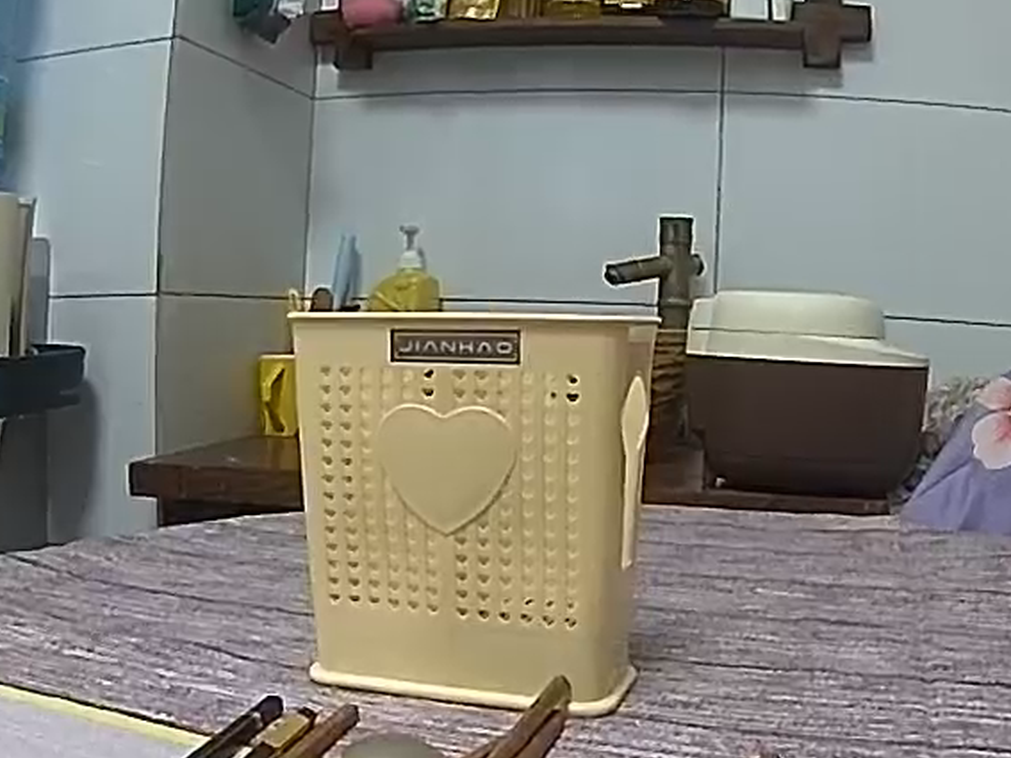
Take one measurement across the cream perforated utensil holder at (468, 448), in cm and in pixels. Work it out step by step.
True size ≈ 13.5 cm
Edge pixels: (305, 500), (636, 517)
Size in pixels = √((636 − 305)² + (517 − 500)²) = 331 px
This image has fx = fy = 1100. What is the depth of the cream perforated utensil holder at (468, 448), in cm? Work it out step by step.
Depth = focal length × true size ÷ size in pixels = 1100 × 13.5 ÷ 331 = 44.9 cm
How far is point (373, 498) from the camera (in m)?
0.427
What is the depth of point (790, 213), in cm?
143.0
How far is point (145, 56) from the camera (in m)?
1.097
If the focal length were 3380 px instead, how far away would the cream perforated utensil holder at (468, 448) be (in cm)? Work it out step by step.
Depth = focal length × true size ÷ size in pixels = 3380 × 13.5 ÷ 331 = 137.9 cm
